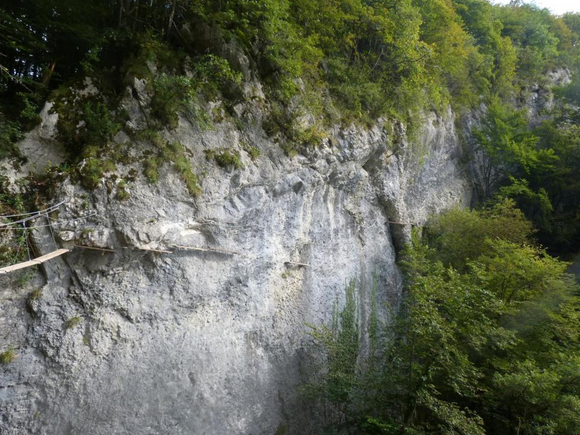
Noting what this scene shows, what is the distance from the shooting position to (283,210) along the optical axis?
922 centimetres

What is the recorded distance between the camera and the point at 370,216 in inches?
484

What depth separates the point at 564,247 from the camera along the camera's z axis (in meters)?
16.1

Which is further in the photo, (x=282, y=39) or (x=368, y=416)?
(x=282, y=39)

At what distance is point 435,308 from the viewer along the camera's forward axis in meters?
7.32

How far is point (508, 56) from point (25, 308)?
2362cm

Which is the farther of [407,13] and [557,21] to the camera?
[557,21]

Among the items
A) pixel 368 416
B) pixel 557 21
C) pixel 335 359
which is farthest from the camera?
pixel 557 21

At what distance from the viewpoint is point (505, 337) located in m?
7.52

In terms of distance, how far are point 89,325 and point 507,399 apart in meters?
8.83

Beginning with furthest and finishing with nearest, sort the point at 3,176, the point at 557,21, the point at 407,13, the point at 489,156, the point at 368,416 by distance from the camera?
the point at 557,21, the point at 489,156, the point at 407,13, the point at 368,416, the point at 3,176

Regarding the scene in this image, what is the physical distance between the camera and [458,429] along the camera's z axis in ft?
21.6

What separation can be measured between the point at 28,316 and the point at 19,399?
4.31 feet

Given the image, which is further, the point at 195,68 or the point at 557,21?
the point at 557,21

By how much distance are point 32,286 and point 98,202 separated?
1.83m

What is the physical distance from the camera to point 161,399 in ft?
21.5

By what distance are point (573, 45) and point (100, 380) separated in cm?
3353

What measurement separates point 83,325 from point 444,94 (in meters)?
16.5

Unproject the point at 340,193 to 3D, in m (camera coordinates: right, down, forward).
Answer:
(1.67, -0.80, 11.12)

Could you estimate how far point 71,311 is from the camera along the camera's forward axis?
6.16 m

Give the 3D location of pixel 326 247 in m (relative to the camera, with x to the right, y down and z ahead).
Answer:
(1.12, 0.94, 10.50)

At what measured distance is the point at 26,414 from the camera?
18.1ft

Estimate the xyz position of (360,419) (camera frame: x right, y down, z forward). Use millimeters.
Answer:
(1576, 4513, 7562)
